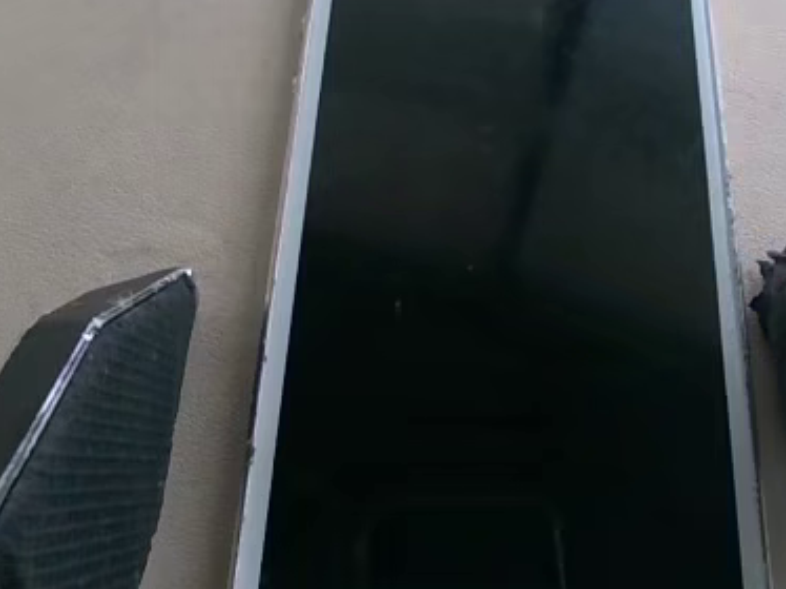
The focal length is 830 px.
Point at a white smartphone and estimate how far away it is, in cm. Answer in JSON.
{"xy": [522, 516], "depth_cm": 8.6}
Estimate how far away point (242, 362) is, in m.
0.100
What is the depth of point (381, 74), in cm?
11.2
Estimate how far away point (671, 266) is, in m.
0.099
